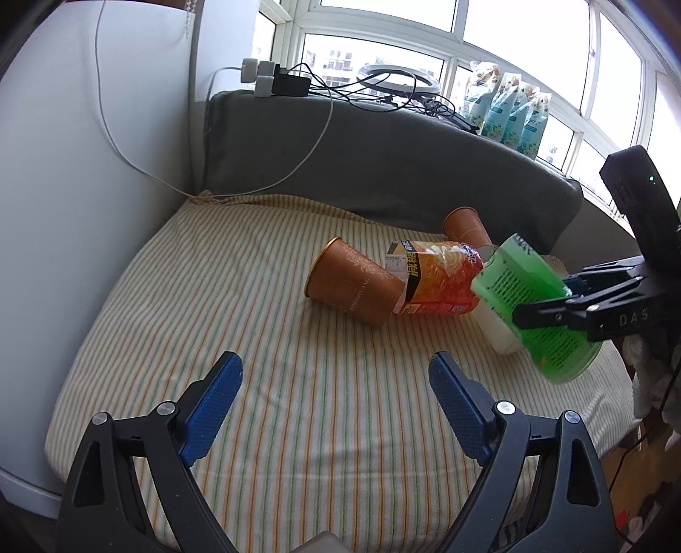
**Camera-wise, the spot at pixel (284, 81) or the spot at pixel (400, 90), which is closer?
[a] the spot at pixel (284, 81) [b] the spot at pixel (400, 90)**
[a]

**Camera-wise, the spot at pixel (290, 182) or the spot at pixel (158, 390), which is closer?
[a] the spot at pixel (158, 390) [b] the spot at pixel (290, 182)**
[a]

**Camera-wise, the spot at pixel (353, 153) or the spot at pixel (407, 458), which is closer?
[a] the spot at pixel (353, 153) [b] the spot at pixel (407, 458)**
[b]

**I want to know how far the spot at pixel (149, 107) is from the camera.
[a] 383 millimetres [b] 171 millimetres [c] 256 millimetres**
[c]

**what is distance between the spot at pixel (290, 182) and the spot at pixel (400, 90)
[a] 397 millimetres [b] 633 millimetres**
[a]

